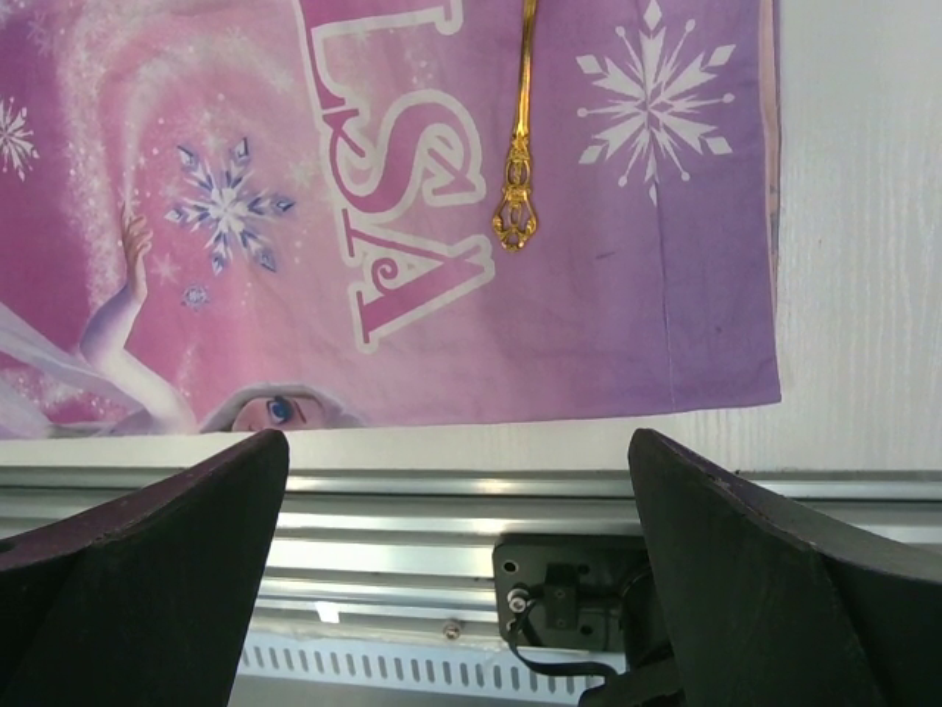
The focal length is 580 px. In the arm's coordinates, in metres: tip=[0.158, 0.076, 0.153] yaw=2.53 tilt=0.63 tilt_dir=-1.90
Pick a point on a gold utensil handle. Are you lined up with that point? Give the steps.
Gold utensil handle: at (515, 217)
Going straight down, the gripper lands at: (517, 326)
Gap right in the picture ≈ -0.002 m
Gap up in the picture ≈ 0.051 m
Picture right, in the arm's axes = (cos(yaw), sin(yaw)) = (cos(2.53), sin(2.53)) = (-0.819, 0.574)
Picture up, in the arm's axes = (-sin(yaw), cos(yaw)) = (-0.574, -0.819)
Move = gap right * picture right + gap up * picture up = -0.002 * (-0.819, 0.574) + 0.051 * (-0.574, -0.819) = (-0.028, -0.043) m
New position = tip + move = (0.158, 0.076) + (-0.028, -0.043) = (0.130, 0.033) m
Distance to move = sqrt((-0.028)^2 + (-0.043)^2) = 0.051 m
Lined up (within 0.02 m)? 0.051 >= 0.02, so no
